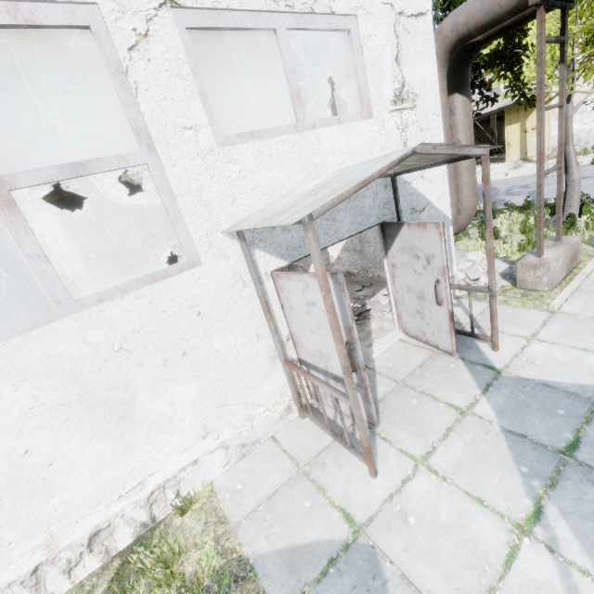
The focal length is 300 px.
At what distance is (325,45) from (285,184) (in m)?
5.04

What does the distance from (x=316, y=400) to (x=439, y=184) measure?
15.5ft

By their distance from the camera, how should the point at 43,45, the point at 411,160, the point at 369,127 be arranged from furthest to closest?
1. the point at 43,45
2. the point at 369,127
3. the point at 411,160

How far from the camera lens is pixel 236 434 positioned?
4.07 meters

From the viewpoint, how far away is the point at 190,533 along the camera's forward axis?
3.39 meters

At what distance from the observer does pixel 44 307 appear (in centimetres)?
1566

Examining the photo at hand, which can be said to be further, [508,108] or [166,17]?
[508,108]

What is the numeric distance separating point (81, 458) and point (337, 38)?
8538mm

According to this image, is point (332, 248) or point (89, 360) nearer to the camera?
point (89, 360)

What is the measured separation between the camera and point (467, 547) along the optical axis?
2590 mm

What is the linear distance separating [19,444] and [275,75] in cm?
959

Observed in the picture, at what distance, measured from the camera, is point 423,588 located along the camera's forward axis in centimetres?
242

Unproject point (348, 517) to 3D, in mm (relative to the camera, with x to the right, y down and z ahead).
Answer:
(534, 2285, 3078)

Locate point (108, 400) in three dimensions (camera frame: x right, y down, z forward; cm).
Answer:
(-200, 109, 314)

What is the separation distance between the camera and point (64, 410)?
2941mm

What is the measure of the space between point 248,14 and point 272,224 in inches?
110

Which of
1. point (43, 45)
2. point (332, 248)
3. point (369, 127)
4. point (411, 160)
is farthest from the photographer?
point (332, 248)

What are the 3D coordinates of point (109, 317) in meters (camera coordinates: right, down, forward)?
(-1.93, 0.21, 3.04)

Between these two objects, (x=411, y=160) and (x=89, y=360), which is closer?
(x=89, y=360)

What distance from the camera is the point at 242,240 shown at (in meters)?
3.59

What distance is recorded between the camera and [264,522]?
327 cm

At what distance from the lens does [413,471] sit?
3.33m

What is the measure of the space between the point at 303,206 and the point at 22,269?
20195 millimetres
